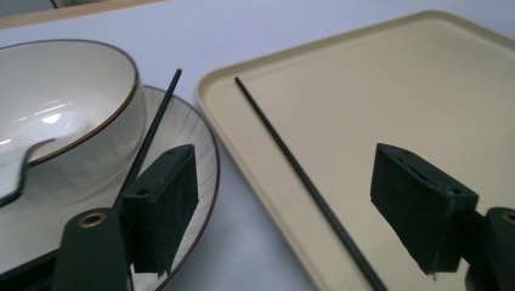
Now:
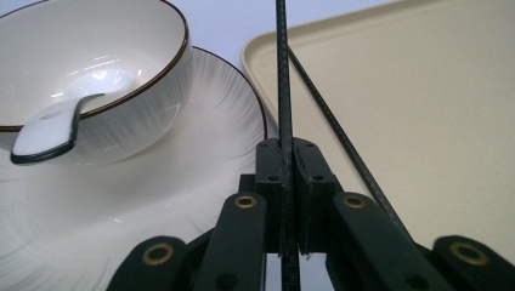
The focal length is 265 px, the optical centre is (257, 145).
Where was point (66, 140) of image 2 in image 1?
[13, 189]
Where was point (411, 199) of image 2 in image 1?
[356, 211]
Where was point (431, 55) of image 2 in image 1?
[365, 81]
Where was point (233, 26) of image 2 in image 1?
[187, 63]
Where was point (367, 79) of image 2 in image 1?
[312, 105]
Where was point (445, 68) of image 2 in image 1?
[377, 92]
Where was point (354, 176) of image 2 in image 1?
[304, 195]
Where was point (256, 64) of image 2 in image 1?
[210, 98]
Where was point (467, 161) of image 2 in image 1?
hidden
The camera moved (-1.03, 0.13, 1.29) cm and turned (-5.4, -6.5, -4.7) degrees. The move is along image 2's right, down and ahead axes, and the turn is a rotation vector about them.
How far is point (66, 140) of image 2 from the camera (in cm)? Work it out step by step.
In image 1: (13, 189)
Lens distortion: small
Without the rotation = (13, 189) rotated by (5.4, 6.5, 4.7) degrees = (63, 144)
Parallax in y = 144 - 140 = 4 px, too small to triangulate
Estimated depth: about 8.1 cm
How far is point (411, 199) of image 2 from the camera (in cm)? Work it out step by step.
In image 1: (356, 211)
Lens distortion: small
Without the rotation = (356, 211) rotated by (5.4, 6.5, 4.7) degrees = (384, 197)
Parallax in x = 384 - 411 = -27 px
Pixels from centre = 384 - 257 = 127 px
Depth = (focal length * move right - pixels from centre * move ahead) / parallax = (265 * (-1.03) - 127 * 1.29) / (-27) = (-272.95 - 163.83) / (-27) = -436.78 / (-27) = 16.2 cm
